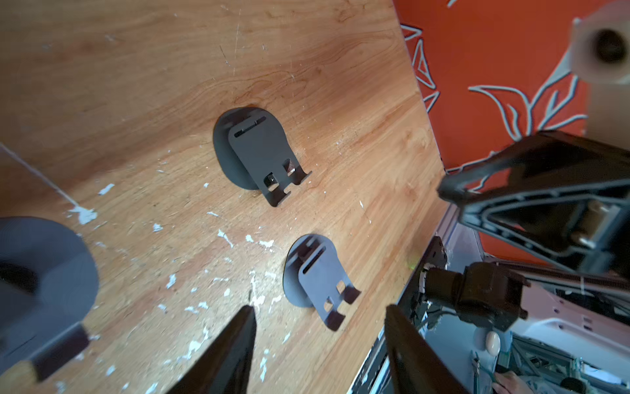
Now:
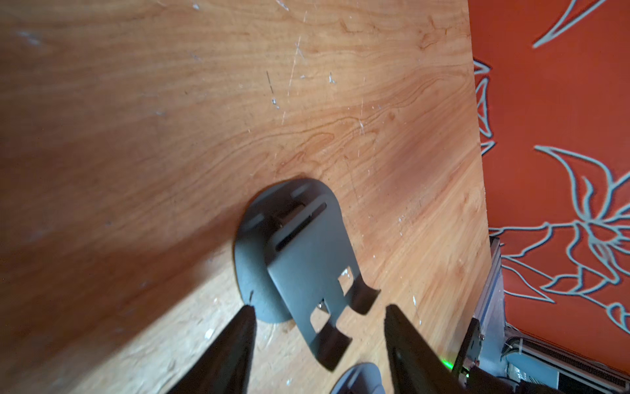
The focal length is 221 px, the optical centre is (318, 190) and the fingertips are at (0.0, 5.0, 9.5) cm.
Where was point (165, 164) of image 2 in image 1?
[171, 94]
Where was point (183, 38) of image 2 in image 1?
[171, 32]
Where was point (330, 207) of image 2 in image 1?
[269, 120]
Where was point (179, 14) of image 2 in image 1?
[168, 20]
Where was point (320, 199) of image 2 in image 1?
[260, 114]
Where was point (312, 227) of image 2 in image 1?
[257, 129]
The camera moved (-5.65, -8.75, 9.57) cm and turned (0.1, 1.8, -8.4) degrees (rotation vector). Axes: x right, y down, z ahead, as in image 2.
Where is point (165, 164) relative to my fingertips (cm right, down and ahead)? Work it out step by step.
In image 1: (171, 94)
Lens distortion: small, but non-square pixels can throw off triangulation
Depth by eye: about 9.6 cm
Right of the camera = (x - centre x) * depth / focal length = (165 - 318) * 9.6 / 221 = -6.6 cm
Down from the camera = (y - centre y) * depth / focal length = (164 - 190) * 9.6 / 221 = -1.1 cm
From the fingertips = (right, down, depth) - fingertips = (-6.6, -1.1, 9.6) - (0.0, 5.0, 9.5) = (-6.6, -6.1, 0.1) cm
Is that point where the fingertips would close? no
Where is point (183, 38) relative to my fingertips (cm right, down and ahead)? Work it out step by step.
In image 1: (171, 32)
Lens distortion: small, but non-square pixels can throw off triangulation
Depth by eye: about 9.9 cm
Right of the camera: about -6.1 cm
Down from the camera: about -6.4 cm
From the fingertips = (right, down, depth) - fingertips = (-6.1, -6.4, 9.9) - (0.0, 5.0, 9.5) = (-6.1, -11.4, 0.4) cm
Is that point where the fingertips would close? no
